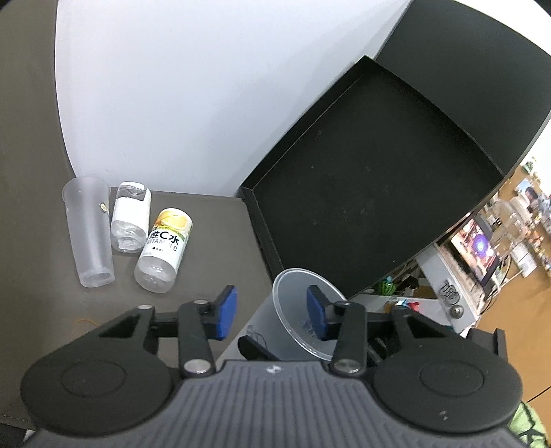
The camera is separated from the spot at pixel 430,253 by 34.0cm.
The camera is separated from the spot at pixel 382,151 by 39.3cm.
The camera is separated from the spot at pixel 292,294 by 20.8cm.
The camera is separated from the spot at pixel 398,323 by 7.9cm.
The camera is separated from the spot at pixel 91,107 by 31.1cm.
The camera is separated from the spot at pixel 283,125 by 49.4cm.
